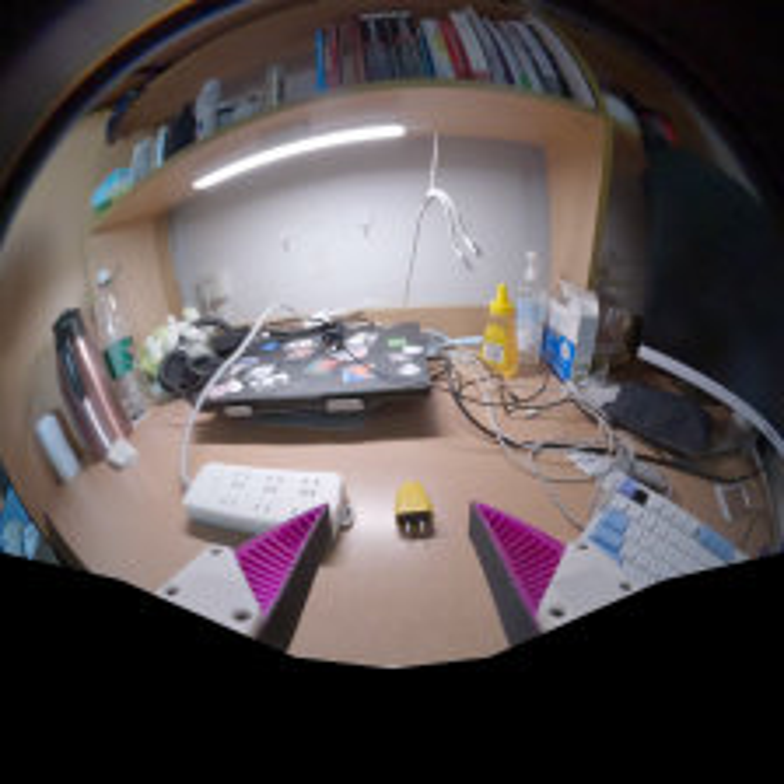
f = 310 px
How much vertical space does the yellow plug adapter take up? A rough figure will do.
I'd say 27 mm.
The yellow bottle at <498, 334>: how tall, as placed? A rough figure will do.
Its top is 140 mm up.
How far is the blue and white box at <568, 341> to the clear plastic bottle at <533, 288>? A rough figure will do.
It's about 114 mm.
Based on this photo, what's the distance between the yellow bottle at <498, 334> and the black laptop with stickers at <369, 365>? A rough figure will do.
Close to 212 mm.
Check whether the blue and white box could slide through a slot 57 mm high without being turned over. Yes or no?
no
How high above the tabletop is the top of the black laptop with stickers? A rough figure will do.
It reaches 63 mm.
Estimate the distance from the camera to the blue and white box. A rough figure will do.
I'd say 436 mm.
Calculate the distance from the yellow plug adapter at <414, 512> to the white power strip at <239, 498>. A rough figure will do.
Roughly 172 mm.
